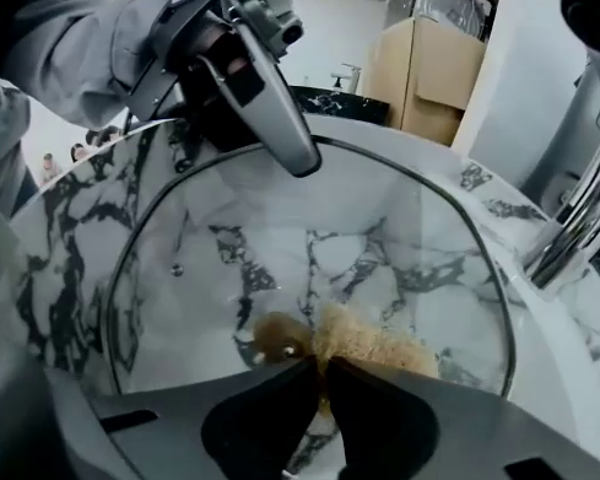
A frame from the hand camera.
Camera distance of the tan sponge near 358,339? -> About 4.1 in
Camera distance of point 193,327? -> About 6.8 in
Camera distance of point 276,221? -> About 11.8 in
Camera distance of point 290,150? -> About 4.6 in
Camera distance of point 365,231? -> About 12.3 in
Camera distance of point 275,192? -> About 10.5 in
